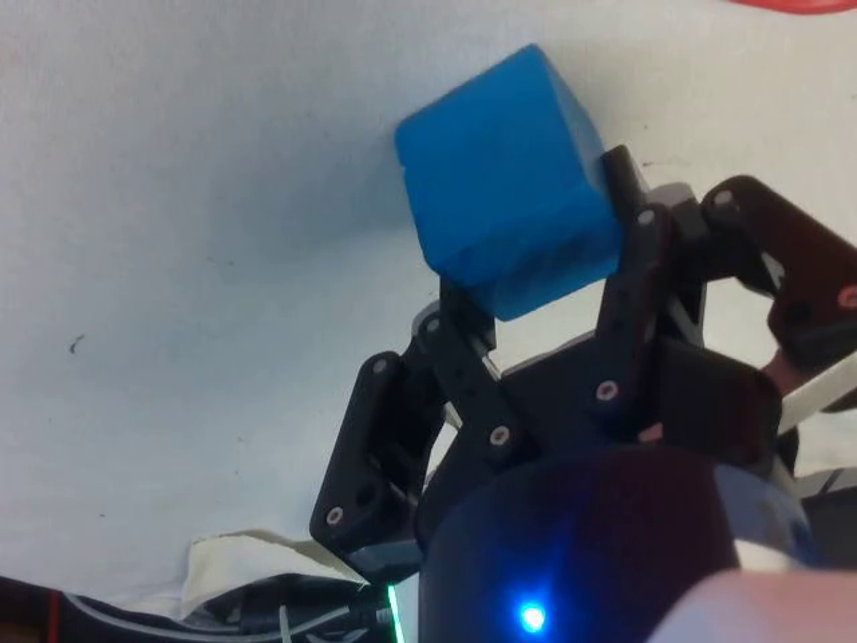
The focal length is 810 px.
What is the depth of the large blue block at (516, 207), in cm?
22.5
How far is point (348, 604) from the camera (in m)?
0.705
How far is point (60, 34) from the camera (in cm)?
19.8
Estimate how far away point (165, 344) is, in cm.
33.4
